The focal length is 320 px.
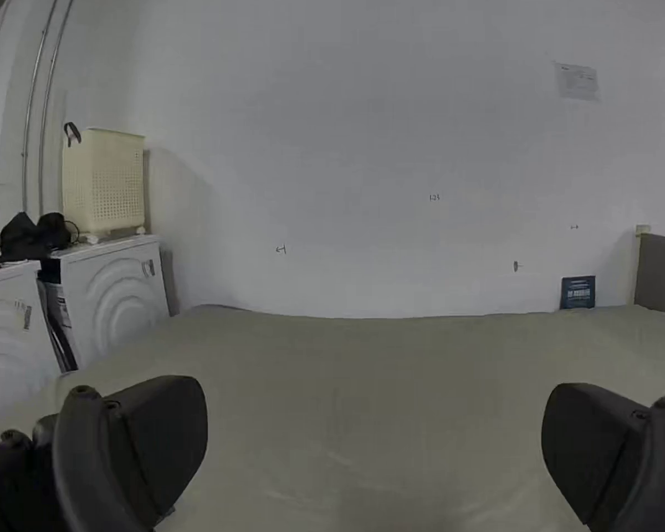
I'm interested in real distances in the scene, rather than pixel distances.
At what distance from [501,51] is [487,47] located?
5.8cm

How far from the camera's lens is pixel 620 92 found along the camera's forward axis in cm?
82.1

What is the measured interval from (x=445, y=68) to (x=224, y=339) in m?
1.32

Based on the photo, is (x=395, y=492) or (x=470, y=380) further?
(x=470, y=380)

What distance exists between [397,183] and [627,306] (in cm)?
112.6

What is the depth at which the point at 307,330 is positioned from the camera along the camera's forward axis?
1.14 m

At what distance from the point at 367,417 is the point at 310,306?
768 millimetres

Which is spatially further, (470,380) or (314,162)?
(314,162)

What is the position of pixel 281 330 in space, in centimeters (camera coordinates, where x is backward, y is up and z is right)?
(-114.2, -23.8, -19.1)

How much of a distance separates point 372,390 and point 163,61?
183.1 cm

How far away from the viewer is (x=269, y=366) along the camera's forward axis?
86.5cm

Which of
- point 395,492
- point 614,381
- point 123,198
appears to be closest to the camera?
point 395,492

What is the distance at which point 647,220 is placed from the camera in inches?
35.56

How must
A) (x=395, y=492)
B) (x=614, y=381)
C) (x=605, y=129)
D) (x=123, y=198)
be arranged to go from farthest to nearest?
(x=123, y=198)
(x=605, y=129)
(x=614, y=381)
(x=395, y=492)

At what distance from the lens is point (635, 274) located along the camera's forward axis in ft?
3.03

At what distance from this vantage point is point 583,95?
2.902ft

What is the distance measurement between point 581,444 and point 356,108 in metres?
1.28

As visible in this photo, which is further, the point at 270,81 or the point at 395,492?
the point at 270,81

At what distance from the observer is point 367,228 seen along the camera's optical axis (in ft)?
4.04

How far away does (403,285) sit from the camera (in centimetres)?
124.0

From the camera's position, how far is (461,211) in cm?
112.9

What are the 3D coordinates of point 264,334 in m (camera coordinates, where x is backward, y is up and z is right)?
(-1.097, -0.244, -0.244)

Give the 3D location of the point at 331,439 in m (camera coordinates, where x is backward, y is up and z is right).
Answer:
(-0.562, -0.339, -0.011)
